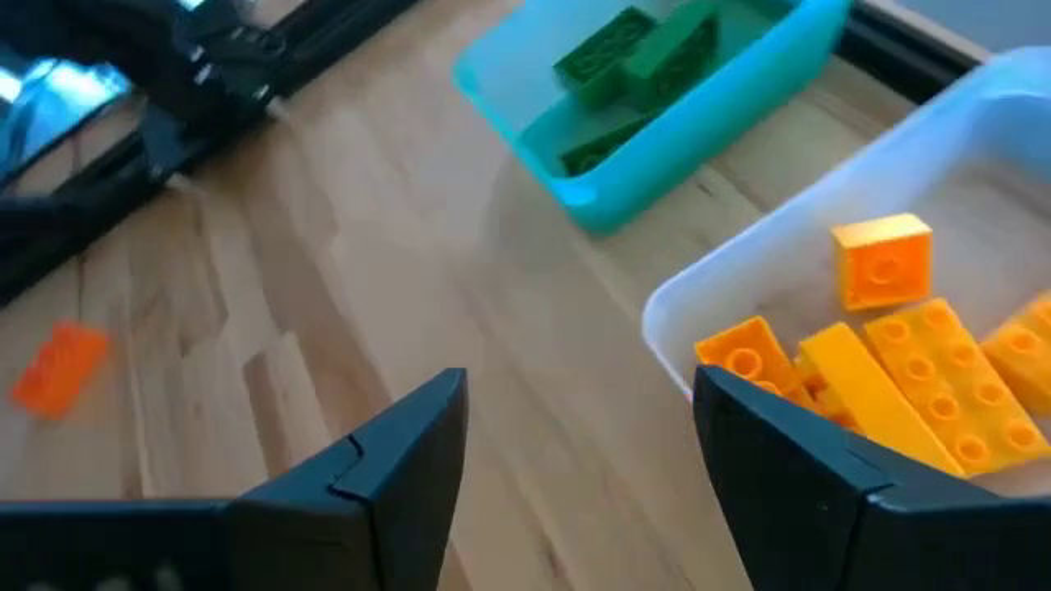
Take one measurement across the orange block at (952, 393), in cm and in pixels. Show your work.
Actual size ≈ 3.1 cm
Opposite edges: (922, 414), (991, 366)
Apparent size = √((991 − 922)² + (414 − 366)²) = 84 px
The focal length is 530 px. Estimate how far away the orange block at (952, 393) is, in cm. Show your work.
Depth = focal length × actual size ÷ apparent size = 530 × 3.1 ÷ 84 = 19.6 cm
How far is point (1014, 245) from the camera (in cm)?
23.1
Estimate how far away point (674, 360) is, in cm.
26.1
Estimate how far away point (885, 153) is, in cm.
21.4
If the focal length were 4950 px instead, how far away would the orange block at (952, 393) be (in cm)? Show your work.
Depth = focal length × actual size ÷ apparent size = 4950 × 3.1 ÷ 84 = 182.7 cm
